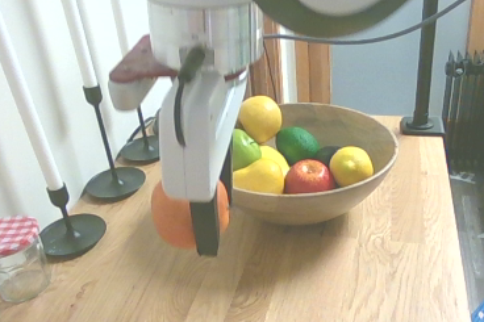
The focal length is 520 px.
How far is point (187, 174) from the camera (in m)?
0.359
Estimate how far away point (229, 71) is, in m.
0.402
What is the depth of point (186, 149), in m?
0.351
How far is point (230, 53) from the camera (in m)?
0.378
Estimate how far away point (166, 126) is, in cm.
34.7
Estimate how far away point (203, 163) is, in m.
0.355
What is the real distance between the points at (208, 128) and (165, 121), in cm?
2.9
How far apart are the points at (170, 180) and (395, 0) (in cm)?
18.9
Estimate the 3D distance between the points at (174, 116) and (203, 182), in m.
0.050
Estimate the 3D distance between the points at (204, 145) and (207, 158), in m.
0.010
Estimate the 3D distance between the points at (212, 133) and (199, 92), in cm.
2.9
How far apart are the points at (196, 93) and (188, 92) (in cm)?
0.7
